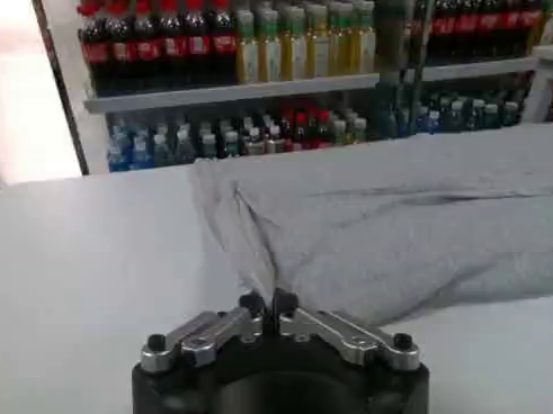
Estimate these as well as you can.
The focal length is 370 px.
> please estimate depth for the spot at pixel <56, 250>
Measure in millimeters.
285 mm
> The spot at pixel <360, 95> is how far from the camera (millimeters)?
1337 mm
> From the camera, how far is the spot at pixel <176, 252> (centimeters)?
28.1 cm
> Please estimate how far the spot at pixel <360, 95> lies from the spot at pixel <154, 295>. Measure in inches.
49.0 in
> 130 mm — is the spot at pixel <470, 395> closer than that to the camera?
no
